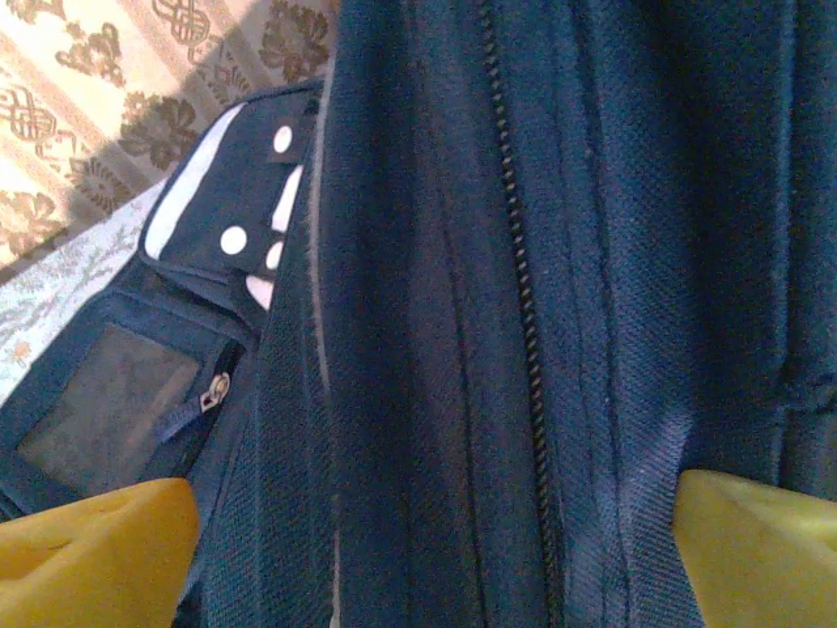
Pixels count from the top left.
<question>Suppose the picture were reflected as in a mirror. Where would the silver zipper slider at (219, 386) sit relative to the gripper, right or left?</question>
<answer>Right.</answer>
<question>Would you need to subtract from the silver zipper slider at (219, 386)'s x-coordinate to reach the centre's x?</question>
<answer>No.</answer>
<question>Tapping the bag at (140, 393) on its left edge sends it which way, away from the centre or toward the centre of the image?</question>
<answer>Toward the centre.</answer>
